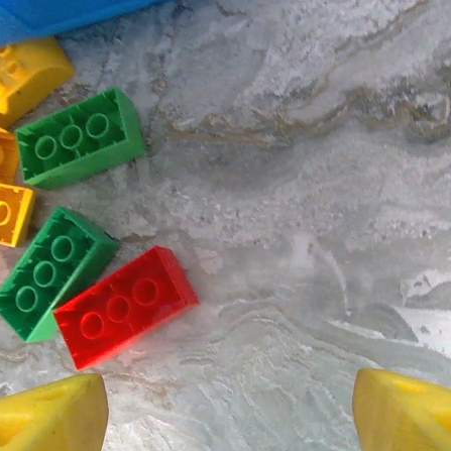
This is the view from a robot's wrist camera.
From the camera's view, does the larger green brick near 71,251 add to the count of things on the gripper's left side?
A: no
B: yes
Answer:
B: yes
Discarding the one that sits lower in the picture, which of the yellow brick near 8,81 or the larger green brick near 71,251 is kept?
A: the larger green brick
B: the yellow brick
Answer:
B: the yellow brick
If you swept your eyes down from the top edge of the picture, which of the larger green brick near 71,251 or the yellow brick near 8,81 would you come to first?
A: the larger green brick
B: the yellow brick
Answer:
B: the yellow brick
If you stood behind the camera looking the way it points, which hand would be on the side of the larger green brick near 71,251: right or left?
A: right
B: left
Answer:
B: left
